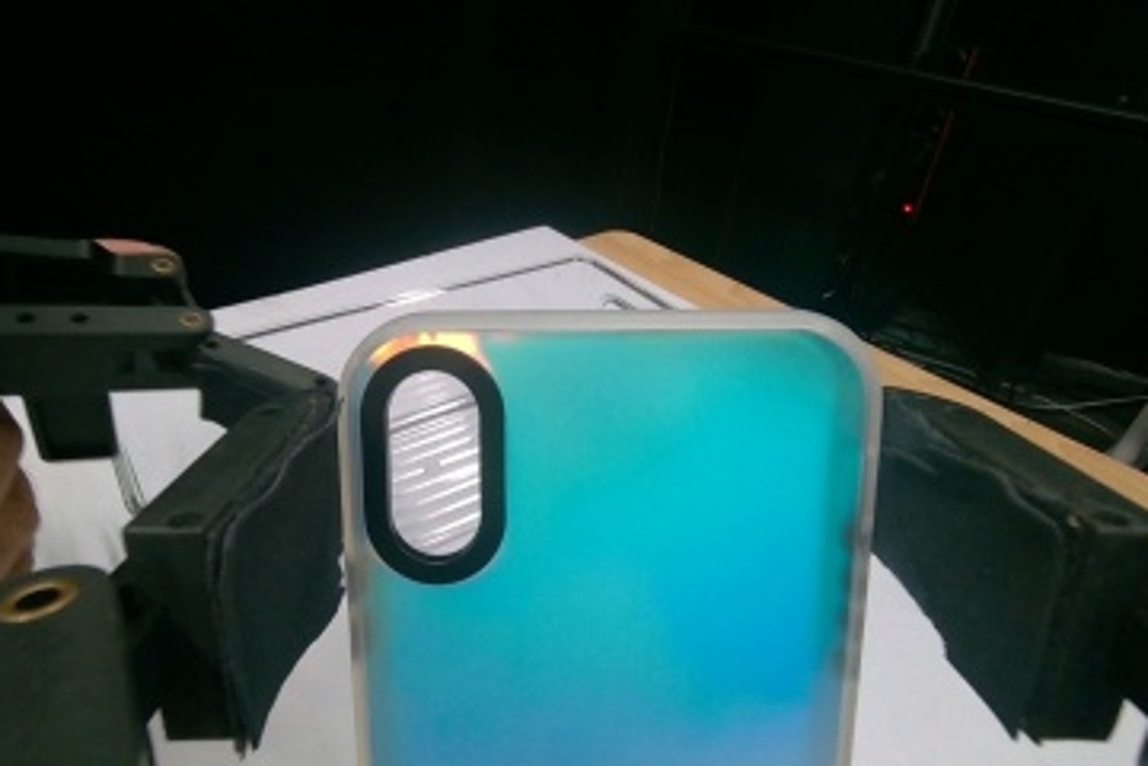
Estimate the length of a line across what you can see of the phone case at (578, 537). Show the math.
Real size ≈ 6.1 cm
Endpoints: (345, 537), (868, 537)
Apparent size = 868 - 345 = 523 px
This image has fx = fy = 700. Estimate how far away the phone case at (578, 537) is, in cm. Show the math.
Depth = focal length · real size / apparent size = 700 · 6.1 / 523 = 8.2 cm
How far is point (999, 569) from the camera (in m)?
0.068
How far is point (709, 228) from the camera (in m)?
1.585
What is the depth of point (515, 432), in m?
0.079
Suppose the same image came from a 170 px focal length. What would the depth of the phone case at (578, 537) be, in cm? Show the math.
Depth = focal length · real size / apparent size = 170 · 6.1 / 523 = 2.0 cm
